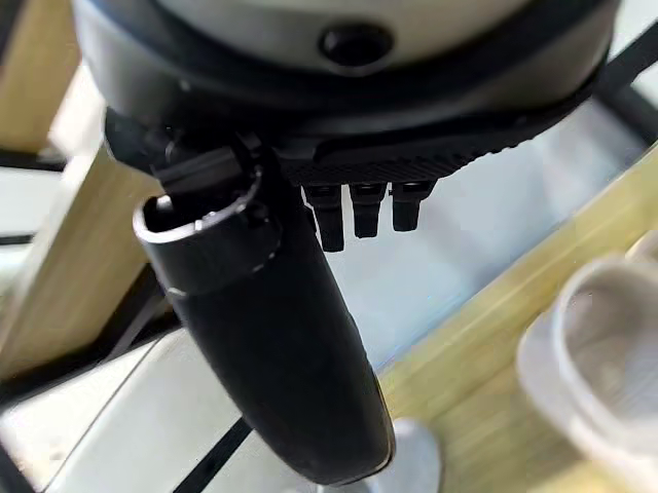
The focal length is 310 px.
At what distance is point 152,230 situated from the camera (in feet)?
0.188

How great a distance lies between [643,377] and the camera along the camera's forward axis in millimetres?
196

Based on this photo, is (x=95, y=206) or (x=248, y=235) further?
(x=95, y=206)

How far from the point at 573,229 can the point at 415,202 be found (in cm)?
23.1

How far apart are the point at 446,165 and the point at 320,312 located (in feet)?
0.138

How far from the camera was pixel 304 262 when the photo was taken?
6.1cm

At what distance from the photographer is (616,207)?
0.262m

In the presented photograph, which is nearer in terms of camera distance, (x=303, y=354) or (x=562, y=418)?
(x=303, y=354)

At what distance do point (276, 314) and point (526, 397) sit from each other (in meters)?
0.283

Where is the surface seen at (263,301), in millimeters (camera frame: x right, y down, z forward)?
(-12, 8, 59)

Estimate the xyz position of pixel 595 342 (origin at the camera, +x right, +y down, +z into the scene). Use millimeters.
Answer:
(192, 62, 223)

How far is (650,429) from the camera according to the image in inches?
7.08

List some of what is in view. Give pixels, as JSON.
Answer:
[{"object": "slipper", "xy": [606, 348]}]

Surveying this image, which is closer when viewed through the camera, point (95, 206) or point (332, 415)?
point (332, 415)

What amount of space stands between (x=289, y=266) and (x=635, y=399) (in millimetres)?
260

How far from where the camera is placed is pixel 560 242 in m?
0.281

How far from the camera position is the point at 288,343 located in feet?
0.206

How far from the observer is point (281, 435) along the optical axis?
0.072 m
